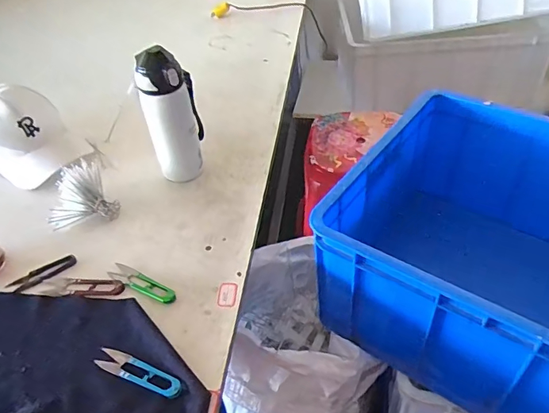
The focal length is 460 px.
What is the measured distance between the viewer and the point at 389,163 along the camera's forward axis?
2.471 feet

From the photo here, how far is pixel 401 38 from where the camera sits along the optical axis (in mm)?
1288

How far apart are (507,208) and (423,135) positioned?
196 mm

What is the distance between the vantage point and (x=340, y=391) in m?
0.712

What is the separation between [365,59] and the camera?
4.382 feet

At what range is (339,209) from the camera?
66.5cm

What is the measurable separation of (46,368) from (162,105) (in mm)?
391

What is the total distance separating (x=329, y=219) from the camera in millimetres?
639

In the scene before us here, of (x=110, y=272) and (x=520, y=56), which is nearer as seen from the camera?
(x=110, y=272)

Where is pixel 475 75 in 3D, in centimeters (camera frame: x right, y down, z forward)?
(58.9, -38.5, 134.0)

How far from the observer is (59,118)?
0.853 meters

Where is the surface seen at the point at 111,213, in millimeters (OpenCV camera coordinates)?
(-262, 11, 736)

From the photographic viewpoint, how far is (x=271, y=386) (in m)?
0.737

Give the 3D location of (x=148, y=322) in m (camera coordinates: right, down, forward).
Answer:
(-0.166, 0.152, 0.604)

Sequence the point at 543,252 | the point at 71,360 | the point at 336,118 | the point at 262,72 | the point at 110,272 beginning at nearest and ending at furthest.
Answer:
the point at 71,360, the point at 110,272, the point at 543,252, the point at 262,72, the point at 336,118

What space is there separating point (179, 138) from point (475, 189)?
529 millimetres

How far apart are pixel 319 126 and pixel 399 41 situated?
1.167ft

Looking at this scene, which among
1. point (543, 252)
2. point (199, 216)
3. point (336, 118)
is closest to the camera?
point (199, 216)

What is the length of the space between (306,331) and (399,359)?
0.520 ft

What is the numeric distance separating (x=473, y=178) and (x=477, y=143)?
0.063 metres

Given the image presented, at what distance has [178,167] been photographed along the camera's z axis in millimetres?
767

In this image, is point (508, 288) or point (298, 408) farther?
point (508, 288)

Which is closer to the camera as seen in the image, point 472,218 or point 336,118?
point 472,218
